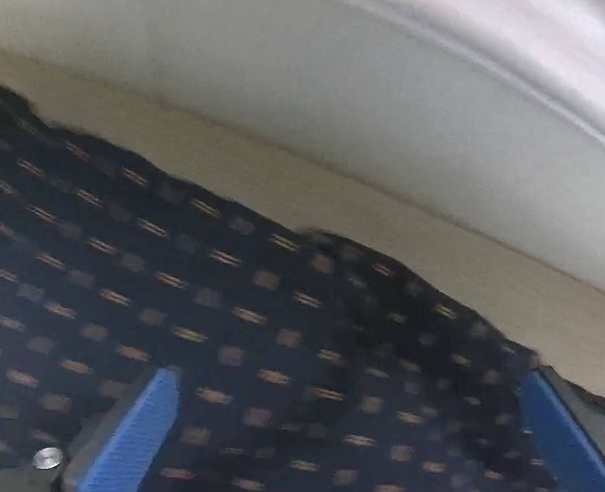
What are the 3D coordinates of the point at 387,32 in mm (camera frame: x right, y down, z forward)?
(39, -103, 179)

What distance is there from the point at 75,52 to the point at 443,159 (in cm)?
26.7

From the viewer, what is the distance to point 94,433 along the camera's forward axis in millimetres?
78

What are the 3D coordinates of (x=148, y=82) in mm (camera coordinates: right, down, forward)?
(-108, -110, 258)

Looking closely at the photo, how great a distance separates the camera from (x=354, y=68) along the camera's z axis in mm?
206

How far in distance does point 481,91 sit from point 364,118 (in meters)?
0.073

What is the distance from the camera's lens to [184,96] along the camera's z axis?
10.25 inches

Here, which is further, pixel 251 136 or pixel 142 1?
pixel 251 136

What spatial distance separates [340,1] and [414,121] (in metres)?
0.085

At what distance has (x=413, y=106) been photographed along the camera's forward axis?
21.7 centimetres

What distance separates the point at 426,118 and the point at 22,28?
0.301 metres

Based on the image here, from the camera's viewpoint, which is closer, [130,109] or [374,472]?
[374,472]

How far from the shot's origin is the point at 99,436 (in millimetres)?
77

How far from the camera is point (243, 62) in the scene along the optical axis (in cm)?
22.4

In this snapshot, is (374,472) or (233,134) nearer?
(374,472)

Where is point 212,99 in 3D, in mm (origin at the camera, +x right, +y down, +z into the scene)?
(-60, -95, 257)

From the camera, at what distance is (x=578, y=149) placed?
0.649 ft

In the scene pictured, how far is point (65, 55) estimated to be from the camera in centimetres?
24.9

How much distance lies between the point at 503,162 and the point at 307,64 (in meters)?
0.131

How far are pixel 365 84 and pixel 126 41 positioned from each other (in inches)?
6.12

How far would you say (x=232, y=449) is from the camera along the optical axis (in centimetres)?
17.2
